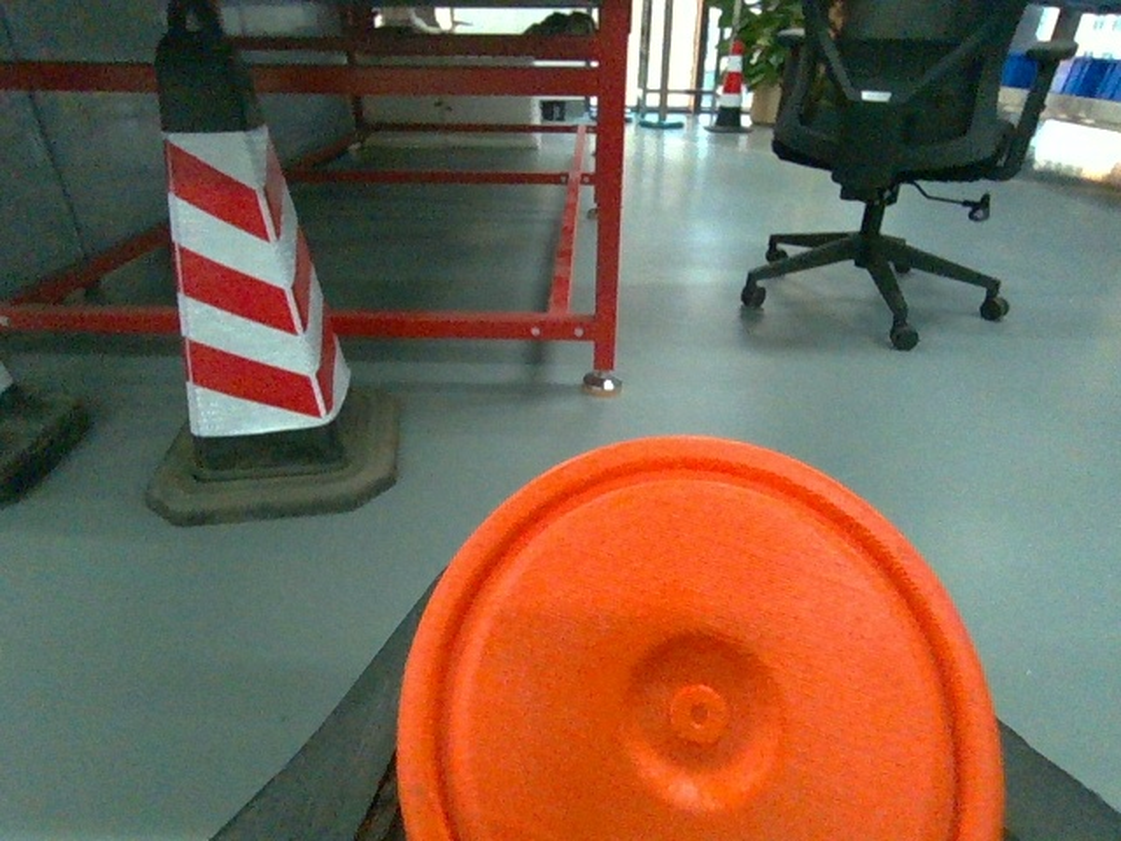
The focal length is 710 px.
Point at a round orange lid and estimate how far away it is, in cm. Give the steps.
Pixel: (687, 643)
Endpoints: (415, 639), (967, 639)
Apparent size = 967 - 415 = 552 px
Real size ≈ 5.0 cm
Distance = focal length × real size / apparent size = 710 × 5.0 / 552 = 6.4 cm
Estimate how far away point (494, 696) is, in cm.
6.2
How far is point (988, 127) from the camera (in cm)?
142.9
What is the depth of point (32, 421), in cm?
113.8
